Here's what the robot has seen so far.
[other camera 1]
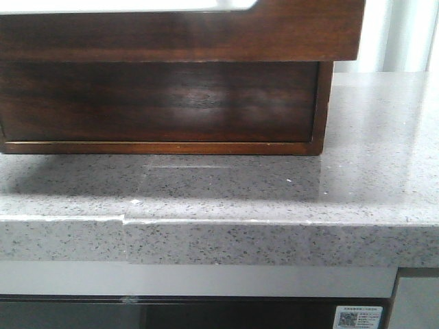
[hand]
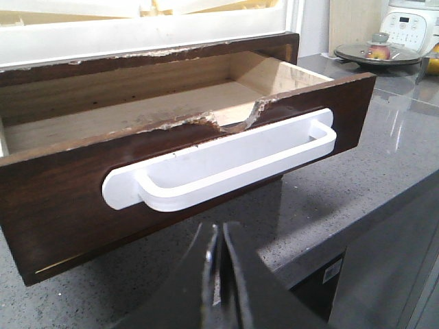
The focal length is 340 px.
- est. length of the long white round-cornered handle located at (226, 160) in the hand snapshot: 18.0cm
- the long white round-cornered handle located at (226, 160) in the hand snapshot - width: 3.9cm
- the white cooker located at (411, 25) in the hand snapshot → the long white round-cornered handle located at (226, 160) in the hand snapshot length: 125.5cm
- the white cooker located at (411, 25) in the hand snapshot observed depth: 120.8cm
